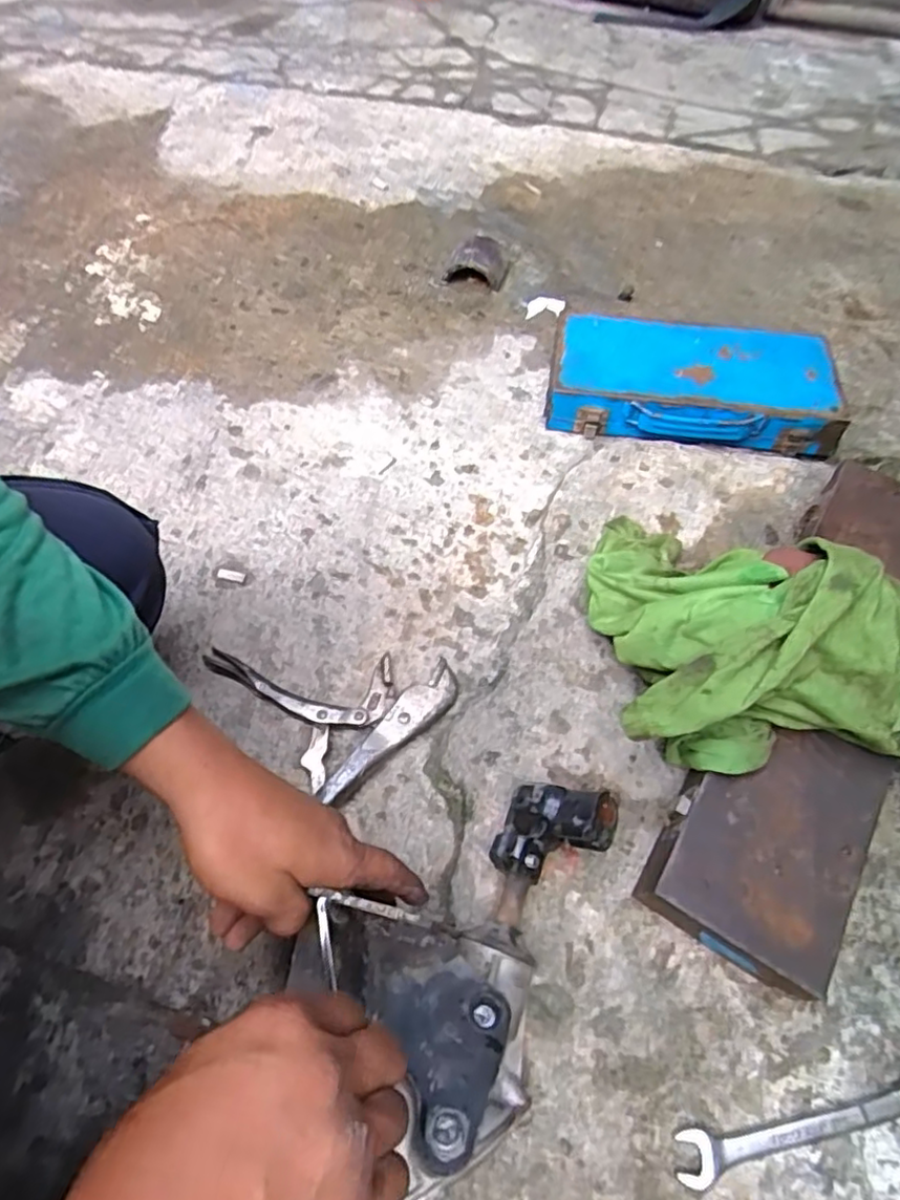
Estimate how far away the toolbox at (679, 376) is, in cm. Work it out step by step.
Opposite edges: (551, 371), (842, 399)
True span ≈ 33.7 cm
Span in the image = √((842 - 551)² + (399 - 371)²) = 292 px
Focal length ≈ 670 px
Depth = focal length × true span / span in the image = 670 × 33.7 / 292 = 77.3 cm
